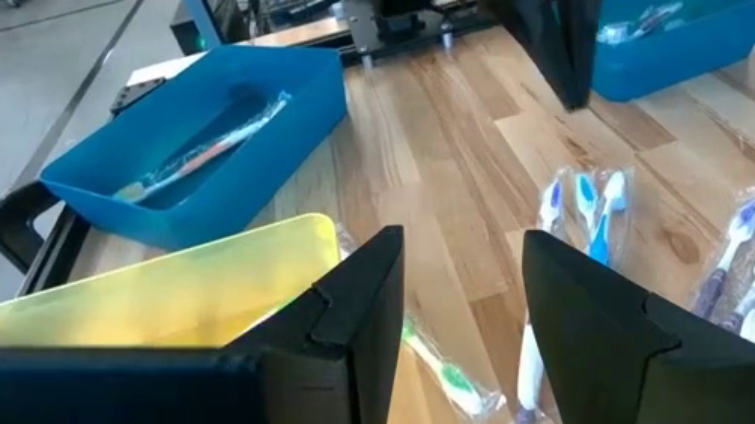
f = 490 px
Input: The yellow bin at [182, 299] - right of the hand or not? (yes/no)
Output: no
Input: Check the distance from my fingertips to the toothbrush at [743, 223].
Output: 30.4 cm, roughly.
Input: camera image wise should i go up or down to be aiming at the yellow bin
Output: Down, in the image.
